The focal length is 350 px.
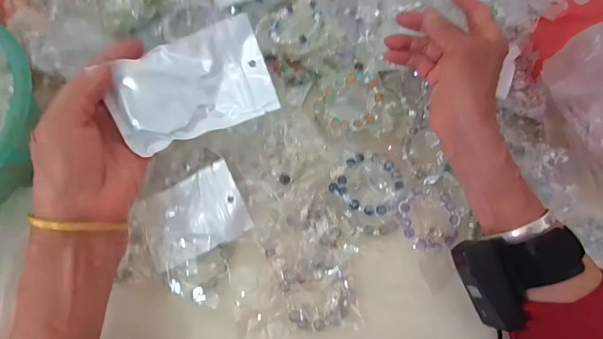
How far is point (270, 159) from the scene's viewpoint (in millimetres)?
325

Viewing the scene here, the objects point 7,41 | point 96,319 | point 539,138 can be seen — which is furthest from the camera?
point 539,138

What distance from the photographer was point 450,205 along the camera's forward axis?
13.26 inches

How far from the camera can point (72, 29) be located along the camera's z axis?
38.6 centimetres

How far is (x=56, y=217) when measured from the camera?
237 mm

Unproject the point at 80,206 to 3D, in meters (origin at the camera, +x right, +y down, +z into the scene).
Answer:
(-0.148, 0.025, 0.244)

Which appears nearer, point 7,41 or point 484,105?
point 484,105

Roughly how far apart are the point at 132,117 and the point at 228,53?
0.088 m

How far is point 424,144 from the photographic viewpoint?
35.2 centimetres

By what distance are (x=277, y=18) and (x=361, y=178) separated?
0.210 meters

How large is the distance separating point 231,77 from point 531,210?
0.258 metres

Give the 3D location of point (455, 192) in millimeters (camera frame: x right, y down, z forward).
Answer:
(149, 22, 335)

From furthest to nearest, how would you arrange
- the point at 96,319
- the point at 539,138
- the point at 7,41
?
1. the point at 539,138
2. the point at 7,41
3. the point at 96,319

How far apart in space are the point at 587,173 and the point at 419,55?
0.654ft

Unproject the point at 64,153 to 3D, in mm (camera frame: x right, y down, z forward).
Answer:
(-155, -11, 237)

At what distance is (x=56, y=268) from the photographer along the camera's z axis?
236mm

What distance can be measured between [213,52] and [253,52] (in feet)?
0.101

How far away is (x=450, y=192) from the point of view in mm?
336

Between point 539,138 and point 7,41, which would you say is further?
point 539,138

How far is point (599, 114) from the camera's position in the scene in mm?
305

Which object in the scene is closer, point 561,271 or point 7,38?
point 561,271

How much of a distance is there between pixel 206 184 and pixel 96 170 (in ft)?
0.278

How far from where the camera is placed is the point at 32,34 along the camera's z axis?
1.250ft
